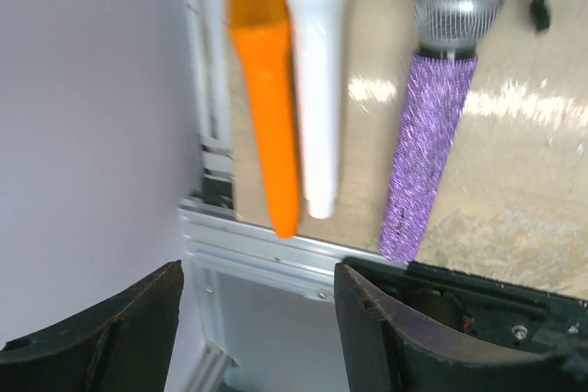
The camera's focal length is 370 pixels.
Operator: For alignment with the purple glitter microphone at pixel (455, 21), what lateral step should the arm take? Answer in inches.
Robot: right: 4.4 inches
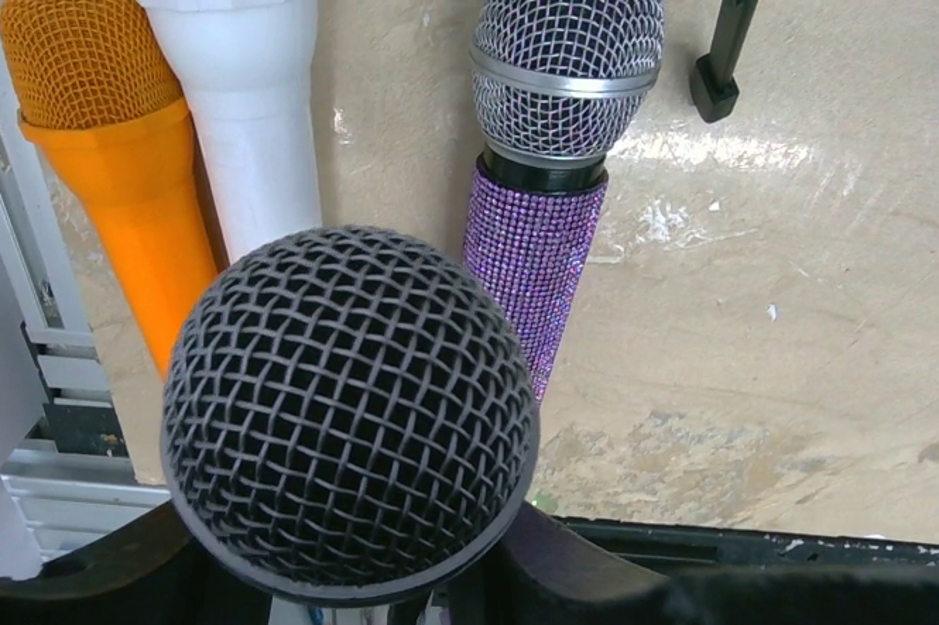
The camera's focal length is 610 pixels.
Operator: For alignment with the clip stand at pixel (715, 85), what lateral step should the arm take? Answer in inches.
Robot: right: 4.0 inches
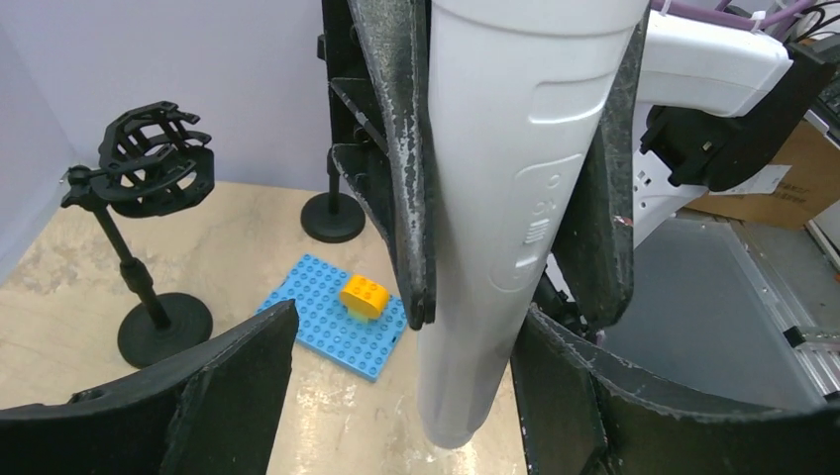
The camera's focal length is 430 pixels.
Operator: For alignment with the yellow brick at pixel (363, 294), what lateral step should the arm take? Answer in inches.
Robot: left: 3.0 inches
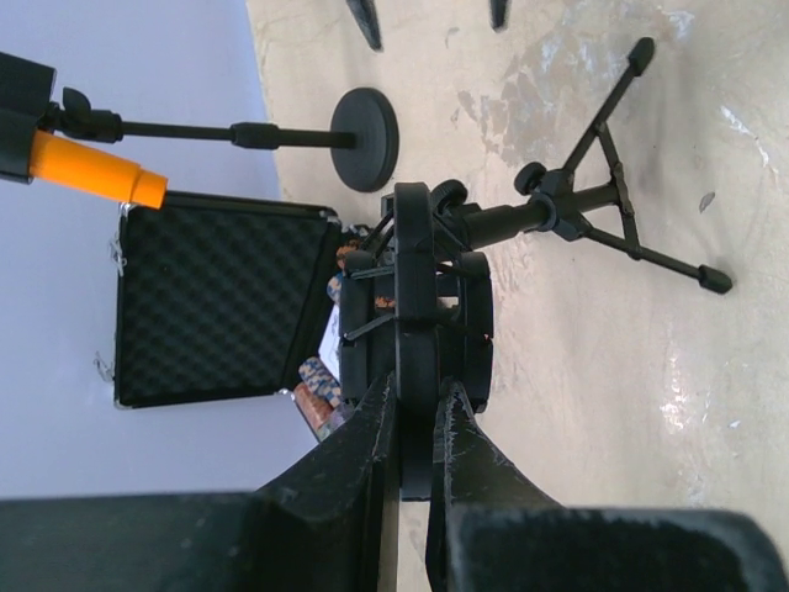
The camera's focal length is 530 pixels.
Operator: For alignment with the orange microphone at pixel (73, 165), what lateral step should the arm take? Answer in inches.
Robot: left: 10.0 inches
